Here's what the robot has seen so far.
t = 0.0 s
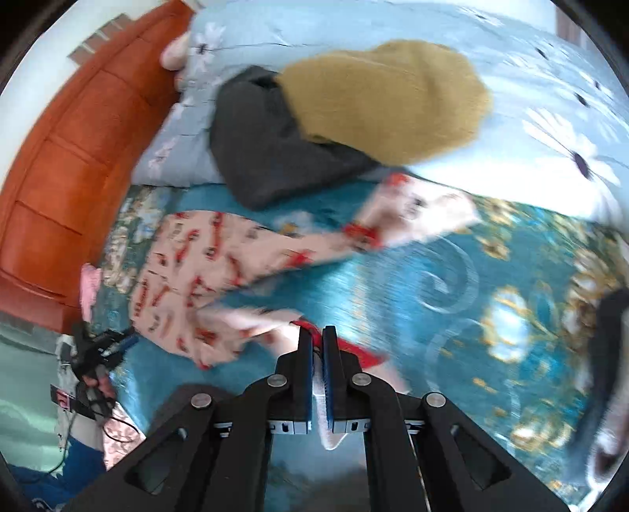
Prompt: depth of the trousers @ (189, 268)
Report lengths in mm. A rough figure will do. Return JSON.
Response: {"estimate_mm": 410}

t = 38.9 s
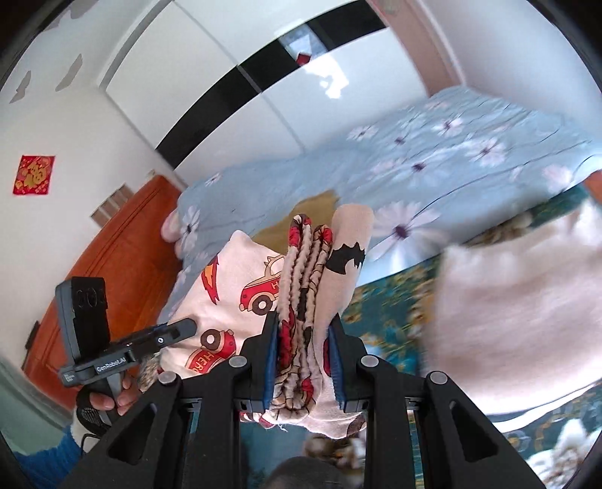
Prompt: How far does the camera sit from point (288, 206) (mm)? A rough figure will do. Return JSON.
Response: {"estimate_mm": 975}

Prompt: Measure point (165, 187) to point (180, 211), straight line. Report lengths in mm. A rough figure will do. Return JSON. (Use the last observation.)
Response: {"estimate_mm": 589}

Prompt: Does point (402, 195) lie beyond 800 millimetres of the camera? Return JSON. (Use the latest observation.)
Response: {"estimate": false}

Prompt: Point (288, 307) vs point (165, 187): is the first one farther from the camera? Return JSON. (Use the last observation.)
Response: {"estimate": false}

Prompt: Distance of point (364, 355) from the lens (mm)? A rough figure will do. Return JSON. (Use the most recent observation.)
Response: {"estimate_mm": 88}

